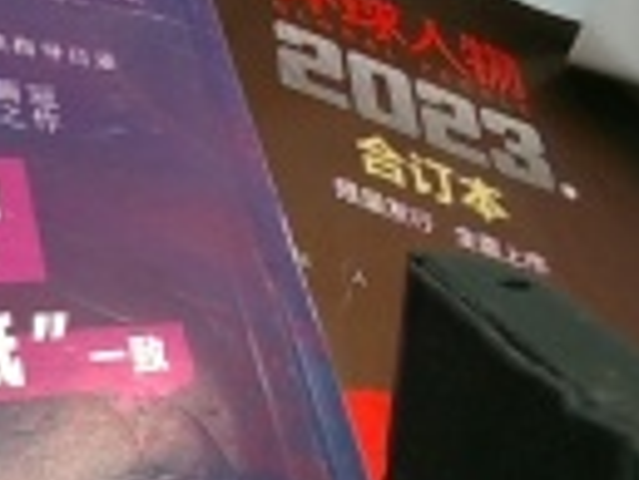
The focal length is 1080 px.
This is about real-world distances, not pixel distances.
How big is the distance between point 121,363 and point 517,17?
0.208 m

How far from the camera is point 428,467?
0.330 feet

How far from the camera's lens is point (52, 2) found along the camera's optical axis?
20.2 centimetres

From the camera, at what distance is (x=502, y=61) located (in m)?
0.309

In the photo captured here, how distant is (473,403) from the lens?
94mm

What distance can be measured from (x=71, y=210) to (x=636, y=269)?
0.159 meters

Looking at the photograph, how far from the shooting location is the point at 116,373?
0.155m

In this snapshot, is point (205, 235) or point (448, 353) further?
point (205, 235)

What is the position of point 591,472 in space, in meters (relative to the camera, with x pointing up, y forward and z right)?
(-0.016, 0.079, 0.018)

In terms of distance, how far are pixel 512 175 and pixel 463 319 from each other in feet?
0.610

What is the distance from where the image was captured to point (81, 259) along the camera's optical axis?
6.47 inches

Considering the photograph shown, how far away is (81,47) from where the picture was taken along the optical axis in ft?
0.652

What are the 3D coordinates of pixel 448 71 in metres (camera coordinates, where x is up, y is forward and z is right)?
(0.043, 0.290, 0.030)

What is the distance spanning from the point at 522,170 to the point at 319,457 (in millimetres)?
129

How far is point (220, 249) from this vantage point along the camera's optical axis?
186mm

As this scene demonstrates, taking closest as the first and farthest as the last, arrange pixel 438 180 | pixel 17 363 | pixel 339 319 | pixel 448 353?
pixel 448 353 < pixel 17 363 < pixel 339 319 < pixel 438 180

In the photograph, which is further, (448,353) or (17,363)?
(17,363)

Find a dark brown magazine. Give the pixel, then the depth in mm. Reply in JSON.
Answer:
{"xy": [473, 180], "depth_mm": 266}
